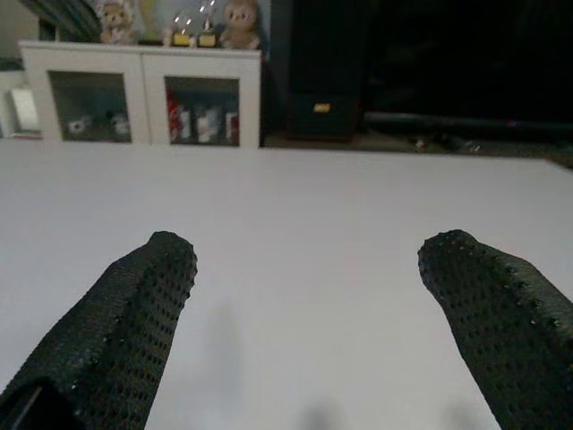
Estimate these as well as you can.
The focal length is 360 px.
The depth at the surface at (144, 346) is 7.2 cm.
Looking through the camera, the surface at (53, 331) is about 6.3 cm away.
distance from the surface at (498, 271) to the surface at (144, 346) is roughly 7.4 cm
